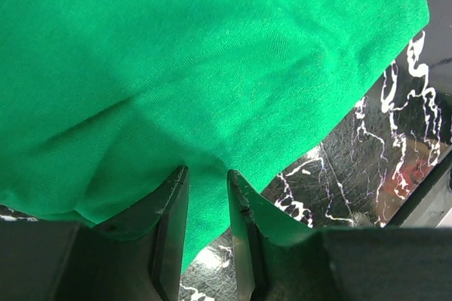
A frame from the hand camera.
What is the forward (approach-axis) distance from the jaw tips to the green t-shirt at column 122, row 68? ~0.9 centimetres.
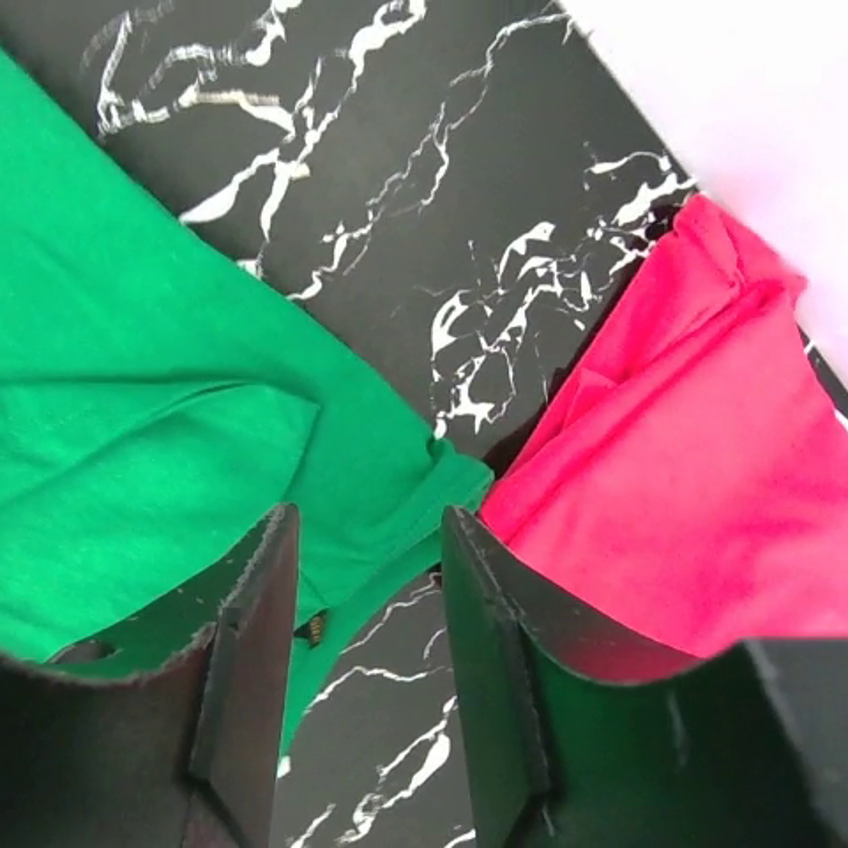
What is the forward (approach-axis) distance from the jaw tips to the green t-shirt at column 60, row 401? ~8.5 centimetres.
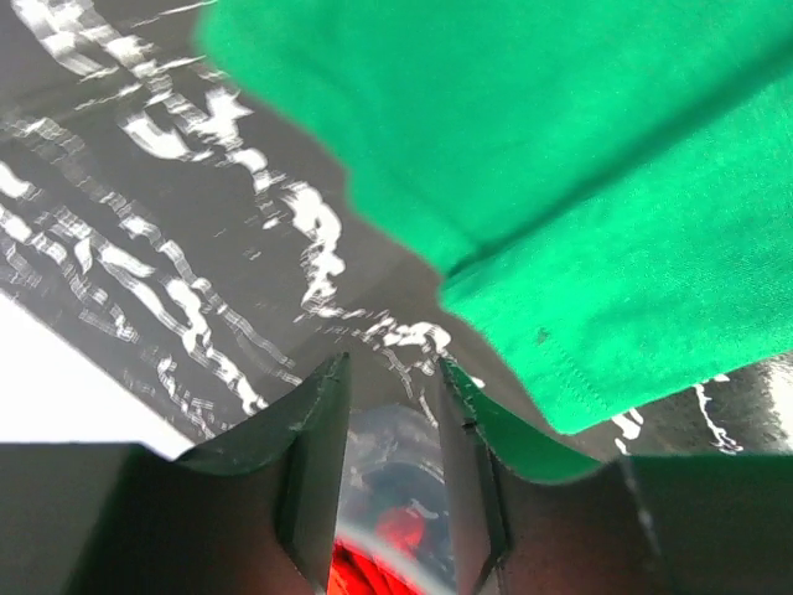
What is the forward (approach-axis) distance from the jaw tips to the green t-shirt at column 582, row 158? ~4.8 centimetres.
